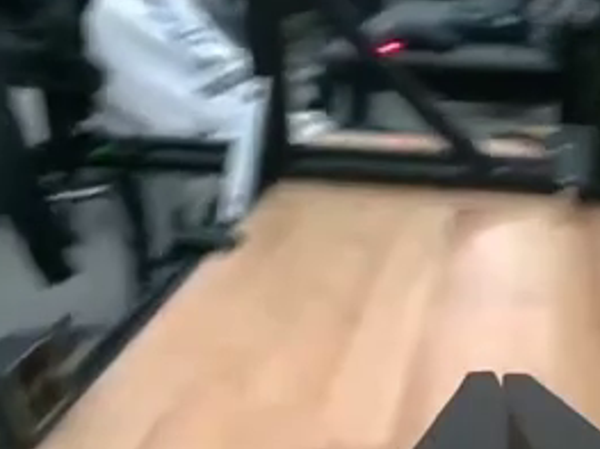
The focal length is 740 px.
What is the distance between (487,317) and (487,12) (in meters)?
0.89

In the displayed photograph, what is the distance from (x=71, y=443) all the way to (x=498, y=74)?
0.84m

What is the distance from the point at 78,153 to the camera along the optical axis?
35.92 inches

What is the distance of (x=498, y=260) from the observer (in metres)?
0.61

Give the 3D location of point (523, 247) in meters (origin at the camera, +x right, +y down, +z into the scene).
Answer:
(0.197, 0.020, 0.630)

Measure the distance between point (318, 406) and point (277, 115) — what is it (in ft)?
1.37

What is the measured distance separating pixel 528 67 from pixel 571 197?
1.273ft

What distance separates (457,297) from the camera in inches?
21.97

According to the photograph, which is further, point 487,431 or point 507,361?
point 507,361

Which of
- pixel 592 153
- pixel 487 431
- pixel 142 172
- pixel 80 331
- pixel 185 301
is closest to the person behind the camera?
pixel 487 431

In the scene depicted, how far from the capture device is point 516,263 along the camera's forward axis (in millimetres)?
603

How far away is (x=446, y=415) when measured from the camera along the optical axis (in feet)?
0.28

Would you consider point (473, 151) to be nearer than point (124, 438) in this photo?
No

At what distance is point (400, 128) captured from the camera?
3.036ft

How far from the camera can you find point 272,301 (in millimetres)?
574

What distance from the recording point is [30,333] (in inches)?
17.66

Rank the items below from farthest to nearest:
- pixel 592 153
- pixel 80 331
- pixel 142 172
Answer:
pixel 142 172 → pixel 592 153 → pixel 80 331

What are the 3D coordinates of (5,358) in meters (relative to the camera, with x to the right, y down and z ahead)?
(-0.155, 0.073, 0.425)

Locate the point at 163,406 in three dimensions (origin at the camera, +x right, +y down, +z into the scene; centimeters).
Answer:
(-8.0, 11.1, 46.2)

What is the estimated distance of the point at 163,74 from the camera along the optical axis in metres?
1.54

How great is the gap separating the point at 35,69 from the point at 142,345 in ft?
1.45

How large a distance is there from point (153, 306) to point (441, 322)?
0.714 ft

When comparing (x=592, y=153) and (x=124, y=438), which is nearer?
(x=124, y=438)
